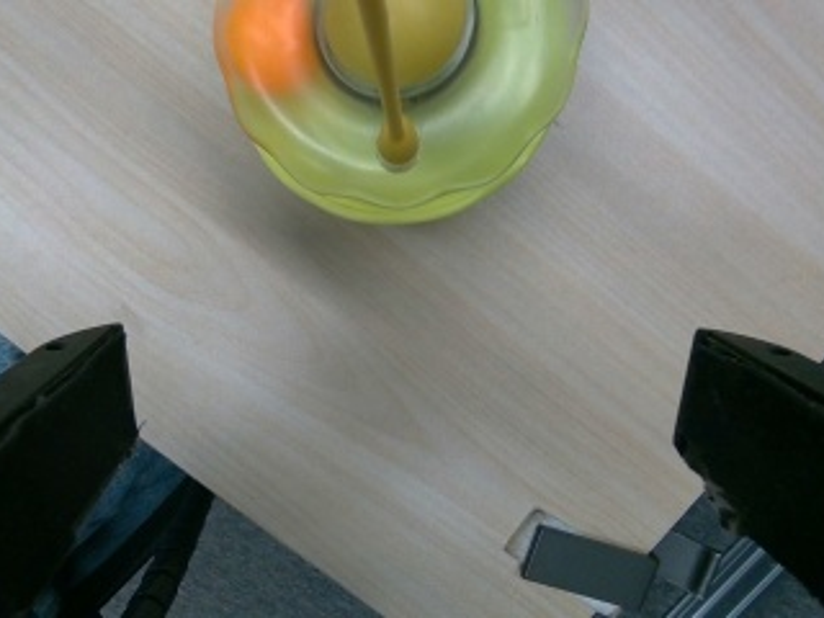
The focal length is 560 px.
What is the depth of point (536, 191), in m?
0.18
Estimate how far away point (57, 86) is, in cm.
18.2
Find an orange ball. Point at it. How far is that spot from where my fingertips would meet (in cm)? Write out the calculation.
Where the fingertips would meet: at (396, 341), depth ≈ 11.2 cm
Orange ball: at (266, 32), depth ≈ 12.7 cm
Ahead = object depth − fingertip depth = 12.7 − 11.2 = 1.5 cm
Right of the fingertips ≈ -2.8 cm
Down from the fingertips ≈ -6.9 cm
Distance = √(ahead² + right² + down²) = √(1.5² + (-2.8)² + (-6.9)²) = 7.6 cm
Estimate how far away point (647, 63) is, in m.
0.18
